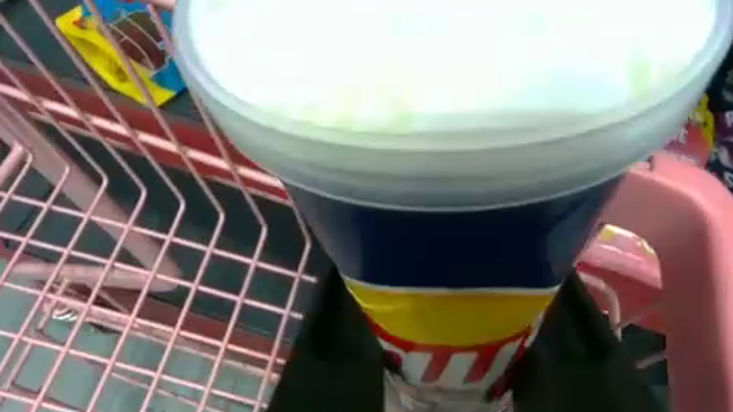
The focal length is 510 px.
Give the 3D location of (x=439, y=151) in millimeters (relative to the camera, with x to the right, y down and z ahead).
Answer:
(8, -5, 51)

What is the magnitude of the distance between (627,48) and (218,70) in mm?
43

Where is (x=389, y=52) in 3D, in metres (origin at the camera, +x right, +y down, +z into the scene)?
(0.003, -0.016, 0.053)

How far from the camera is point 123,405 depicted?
31.35 inches

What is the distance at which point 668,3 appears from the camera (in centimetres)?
5.5

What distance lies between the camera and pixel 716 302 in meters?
0.13

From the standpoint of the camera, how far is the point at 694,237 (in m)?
0.15

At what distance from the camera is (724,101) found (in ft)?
1.51

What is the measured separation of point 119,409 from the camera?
789 millimetres

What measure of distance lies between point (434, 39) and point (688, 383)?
0.449 ft

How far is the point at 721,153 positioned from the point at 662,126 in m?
0.47

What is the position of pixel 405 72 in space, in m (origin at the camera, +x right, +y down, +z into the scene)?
(0.004, -0.014, 0.053)

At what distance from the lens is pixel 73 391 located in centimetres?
81.7

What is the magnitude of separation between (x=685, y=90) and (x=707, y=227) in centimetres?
11.6

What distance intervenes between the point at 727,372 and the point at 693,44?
0.367ft

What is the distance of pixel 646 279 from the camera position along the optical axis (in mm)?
367

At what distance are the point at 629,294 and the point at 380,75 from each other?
392mm

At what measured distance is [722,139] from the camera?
0.44 m
